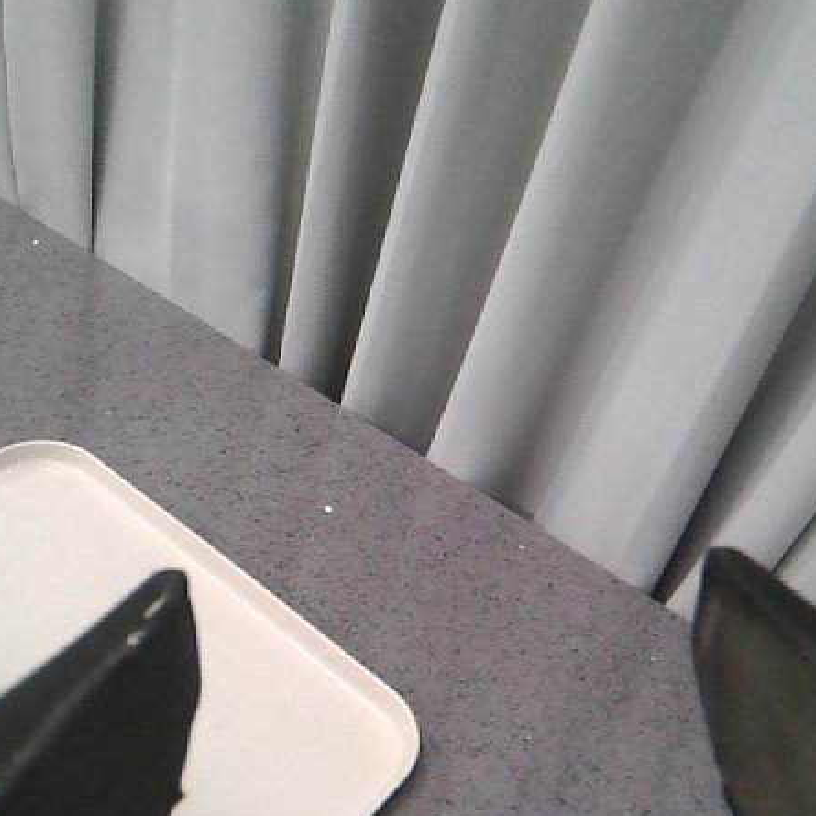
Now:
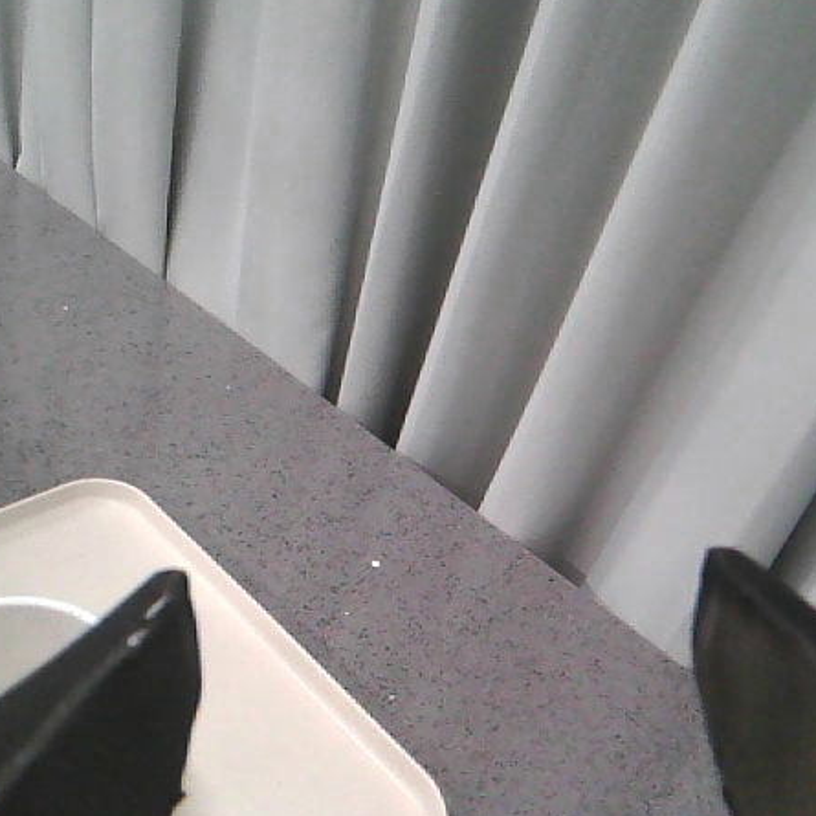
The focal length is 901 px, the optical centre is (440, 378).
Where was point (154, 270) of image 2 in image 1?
[81, 244]
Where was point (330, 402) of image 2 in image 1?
[272, 363]
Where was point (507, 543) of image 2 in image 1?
[456, 485]
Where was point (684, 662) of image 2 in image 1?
[633, 582]
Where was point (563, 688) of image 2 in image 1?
[520, 611]
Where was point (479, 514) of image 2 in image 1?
[427, 459]
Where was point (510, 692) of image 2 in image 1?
[469, 617]
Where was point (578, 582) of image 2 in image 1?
[527, 516]
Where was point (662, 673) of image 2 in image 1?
[613, 593]
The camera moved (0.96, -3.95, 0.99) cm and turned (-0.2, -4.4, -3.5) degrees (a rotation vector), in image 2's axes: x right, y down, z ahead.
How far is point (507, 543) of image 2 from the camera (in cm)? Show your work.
Match in image 1: (456, 485)
Lens distortion: small
Without the rotation = (456, 485) rotated by (0.2, 4.4, 3.5) degrees = (519, 485)
Shift in y = 485 - 543 = -58 px
Pixels from centre = 485 - 378 = 107 px
Depth = (focal length · move down - pixels from centre · move ahead) / shift = (901 · (-3.95) - 107 · 0.99) / (-58) = (-3558.95 - 105.93) / (-58) = -3664.88 / (-58) = 63.2 cm
